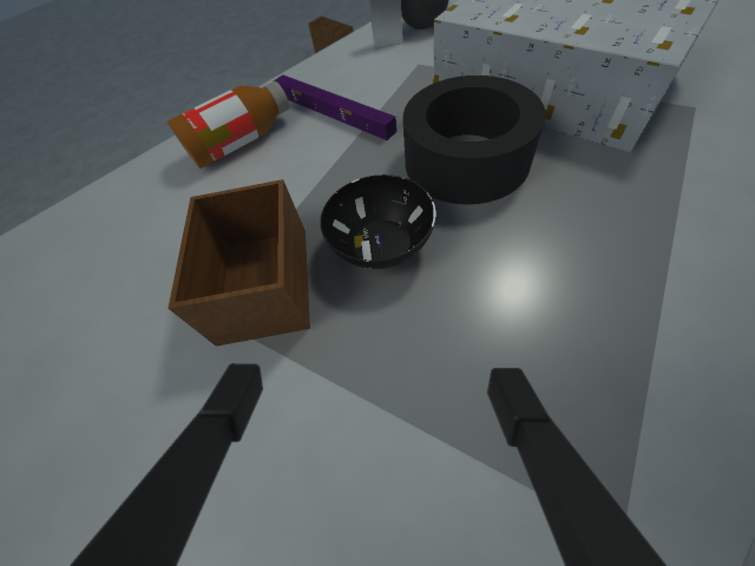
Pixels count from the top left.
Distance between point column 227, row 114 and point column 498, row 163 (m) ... 0.260 m
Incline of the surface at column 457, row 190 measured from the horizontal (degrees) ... 90°
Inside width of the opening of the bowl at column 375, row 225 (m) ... 0.083 m
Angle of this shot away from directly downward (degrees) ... 33°
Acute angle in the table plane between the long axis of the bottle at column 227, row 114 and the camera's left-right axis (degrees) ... 39°
